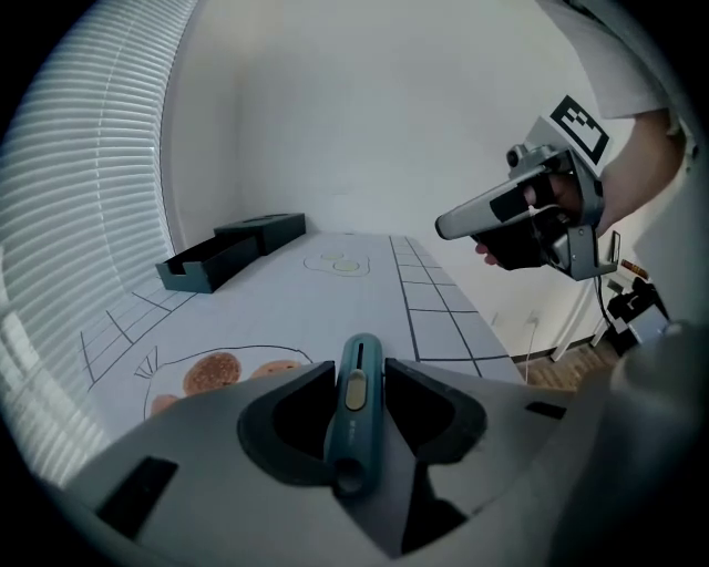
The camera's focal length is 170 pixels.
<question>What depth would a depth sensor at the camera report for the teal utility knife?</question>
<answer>7.3 cm.</answer>
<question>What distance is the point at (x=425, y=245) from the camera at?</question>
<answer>51.1 cm.</answer>
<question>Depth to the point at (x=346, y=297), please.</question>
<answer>20.4 cm.</answer>
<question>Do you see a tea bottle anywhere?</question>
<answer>Nope.</answer>
